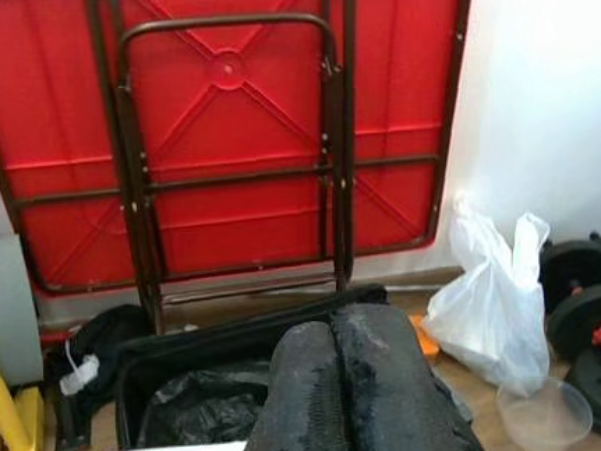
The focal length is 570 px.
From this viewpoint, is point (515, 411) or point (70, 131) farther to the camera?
point (515, 411)

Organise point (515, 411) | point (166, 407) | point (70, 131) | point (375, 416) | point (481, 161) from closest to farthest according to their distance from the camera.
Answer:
1. point (375, 416)
2. point (166, 407)
3. point (70, 131)
4. point (515, 411)
5. point (481, 161)

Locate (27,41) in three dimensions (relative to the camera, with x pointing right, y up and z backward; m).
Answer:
(-0.421, 0.284, -0.883)

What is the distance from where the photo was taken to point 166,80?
3.127ft

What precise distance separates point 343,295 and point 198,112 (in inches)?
15.89

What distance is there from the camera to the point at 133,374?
861 mm

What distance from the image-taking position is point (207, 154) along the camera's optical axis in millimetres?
1035

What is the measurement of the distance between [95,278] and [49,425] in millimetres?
301

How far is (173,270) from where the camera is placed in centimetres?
114.9

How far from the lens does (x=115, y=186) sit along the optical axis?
1.03m

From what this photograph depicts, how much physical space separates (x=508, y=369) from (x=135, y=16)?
95.1 centimetres

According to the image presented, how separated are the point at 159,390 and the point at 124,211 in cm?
31.7

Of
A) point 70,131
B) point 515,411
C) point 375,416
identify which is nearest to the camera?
point 375,416

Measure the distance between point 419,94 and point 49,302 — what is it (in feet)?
2.88

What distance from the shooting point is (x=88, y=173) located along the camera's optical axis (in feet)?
3.31

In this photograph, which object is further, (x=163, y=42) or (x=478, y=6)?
(x=478, y=6)

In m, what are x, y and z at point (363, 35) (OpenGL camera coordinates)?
(0.110, 0.328, -0.989)

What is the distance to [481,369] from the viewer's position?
116.6cm

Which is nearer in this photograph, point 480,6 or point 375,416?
point 375,416

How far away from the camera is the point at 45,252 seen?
3.514 feet

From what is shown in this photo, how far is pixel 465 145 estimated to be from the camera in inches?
48.58

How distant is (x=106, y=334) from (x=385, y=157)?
68.3 cm

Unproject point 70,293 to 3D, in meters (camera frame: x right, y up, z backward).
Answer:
(-0.451, -0.135, -1.110)
